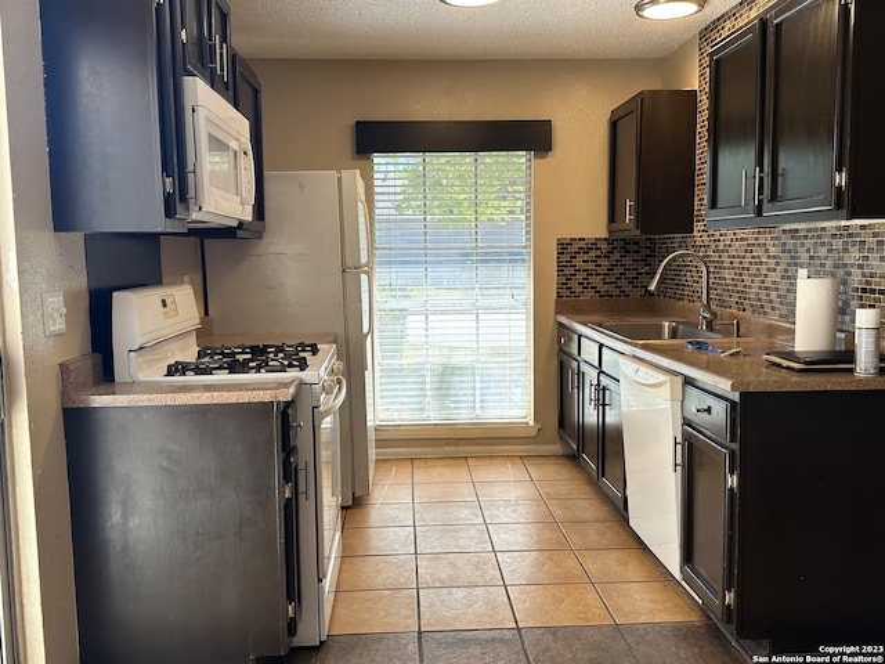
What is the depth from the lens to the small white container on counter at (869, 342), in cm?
216.8
